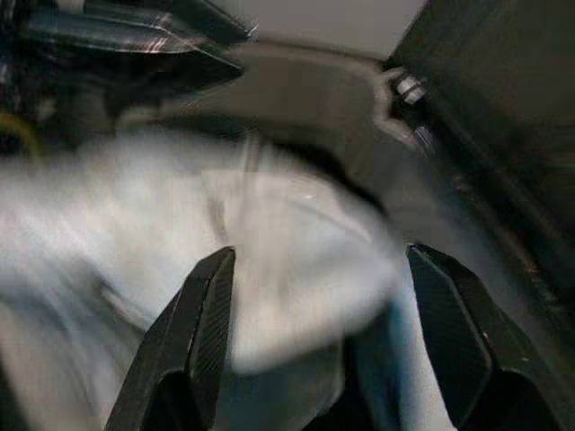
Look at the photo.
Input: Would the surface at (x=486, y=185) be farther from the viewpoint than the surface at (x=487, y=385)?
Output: yes
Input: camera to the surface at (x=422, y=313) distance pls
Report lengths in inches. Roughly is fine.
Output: 4 inches
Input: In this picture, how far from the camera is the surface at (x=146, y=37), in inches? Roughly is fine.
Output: 4 inches
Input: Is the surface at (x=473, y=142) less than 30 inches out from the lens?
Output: yes
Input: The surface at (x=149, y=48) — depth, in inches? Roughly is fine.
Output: 4 inches
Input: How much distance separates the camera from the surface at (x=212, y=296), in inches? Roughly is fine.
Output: 3 inches
